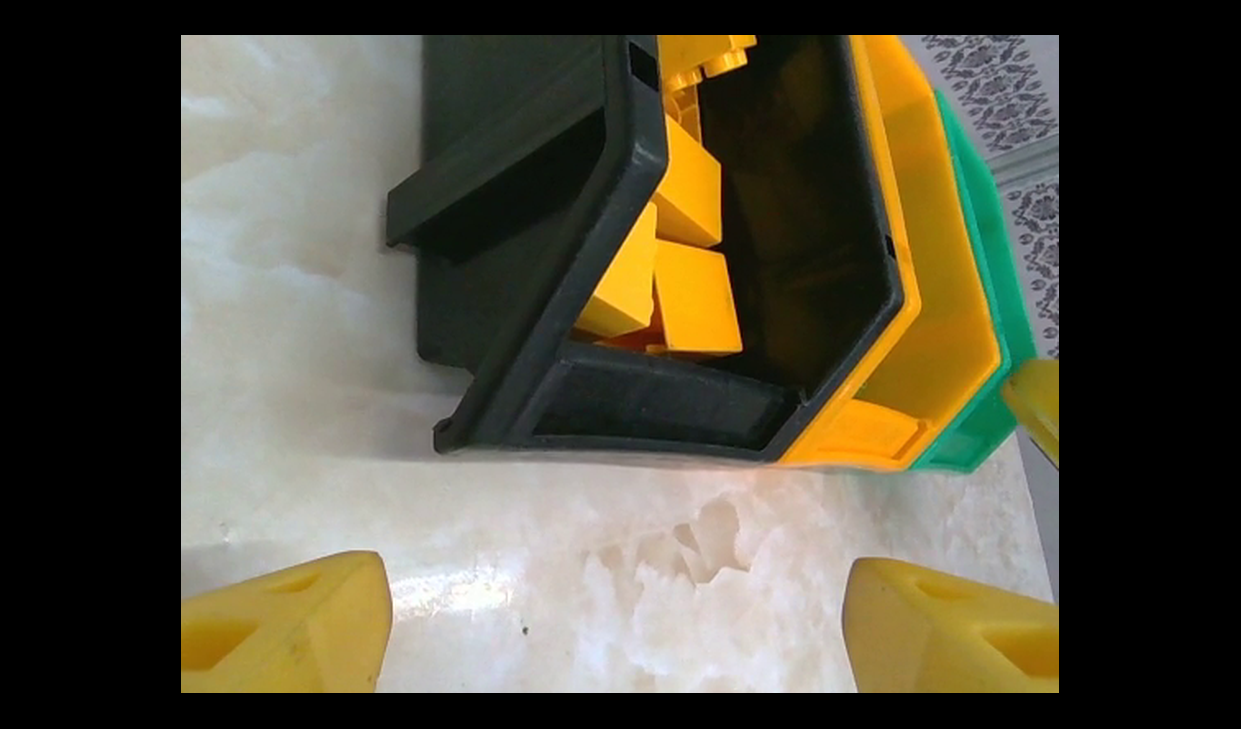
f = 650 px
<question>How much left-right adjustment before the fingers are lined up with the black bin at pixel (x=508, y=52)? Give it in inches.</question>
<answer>For the black bin at pixel (x=508, y=52): 0.9 inches left.</answer>
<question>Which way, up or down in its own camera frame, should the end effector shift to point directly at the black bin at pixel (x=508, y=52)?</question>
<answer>Shift up.</answer>
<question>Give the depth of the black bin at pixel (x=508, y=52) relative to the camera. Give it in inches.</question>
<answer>5.5 inches or so.</answer>
